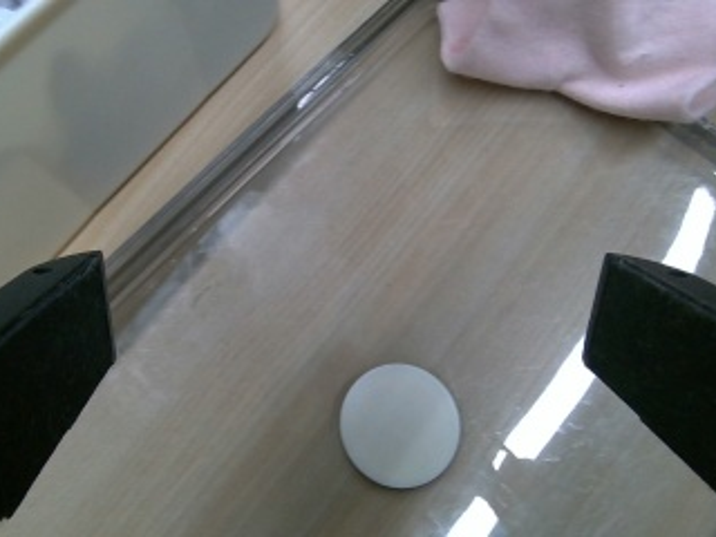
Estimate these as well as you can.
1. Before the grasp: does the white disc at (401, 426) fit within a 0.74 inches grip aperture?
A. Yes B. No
B.
